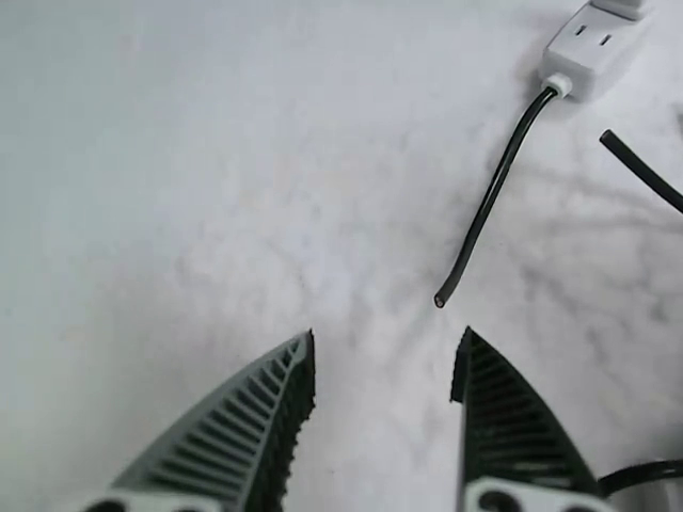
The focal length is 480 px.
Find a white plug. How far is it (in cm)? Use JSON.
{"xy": [593, 48], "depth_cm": 19.2}
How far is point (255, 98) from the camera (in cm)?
22.8
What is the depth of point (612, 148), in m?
0.182
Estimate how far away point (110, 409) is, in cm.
18.4
